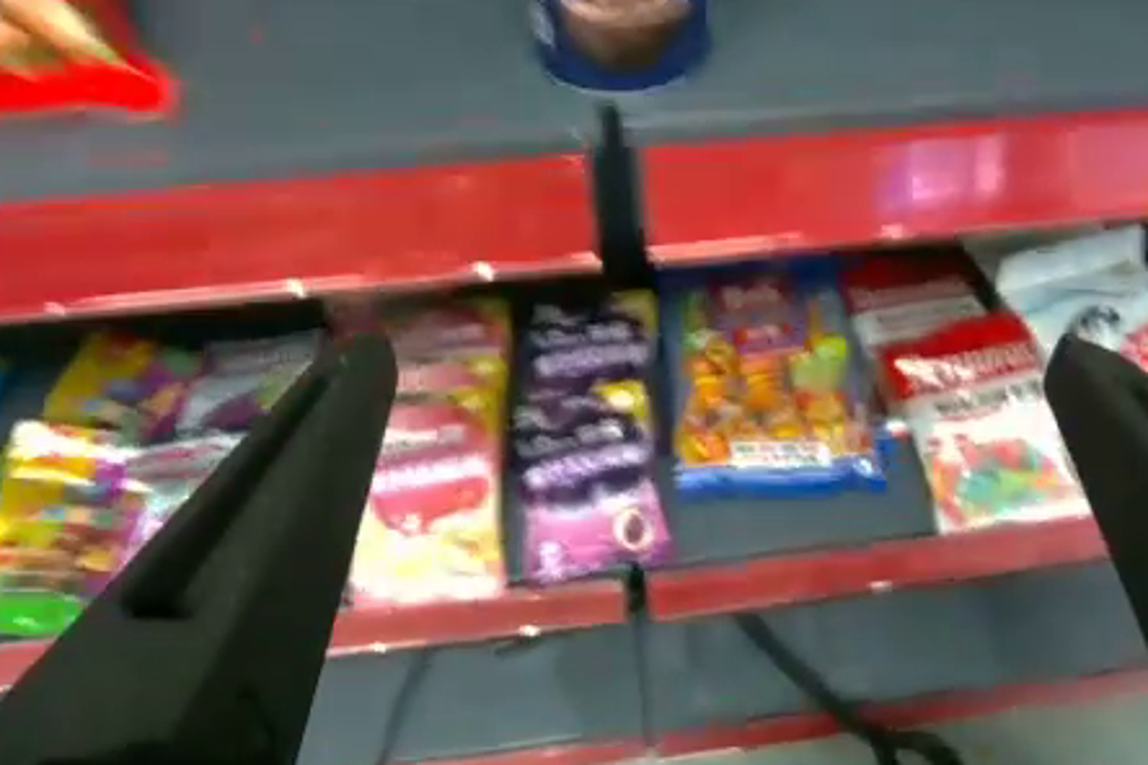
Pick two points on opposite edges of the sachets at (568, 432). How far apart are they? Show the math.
True span ≈ 11.5 cm
Edges: (508, 436), (655, 427)
Apparent span = √((655 - 508)² + (436 - 427)²) = 147 px
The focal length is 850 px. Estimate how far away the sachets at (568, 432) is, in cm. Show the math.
Depth = focal length · true span / apparent span = 850 · 11.5 / 147 = 66.5 cm
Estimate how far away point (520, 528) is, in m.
0.626
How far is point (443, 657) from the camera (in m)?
0.957
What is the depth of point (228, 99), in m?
0.291
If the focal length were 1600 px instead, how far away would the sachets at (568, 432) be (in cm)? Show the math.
Depth = focal length · true span / apparent span = 1600 · 11.5 / 147 = 125.2 cm
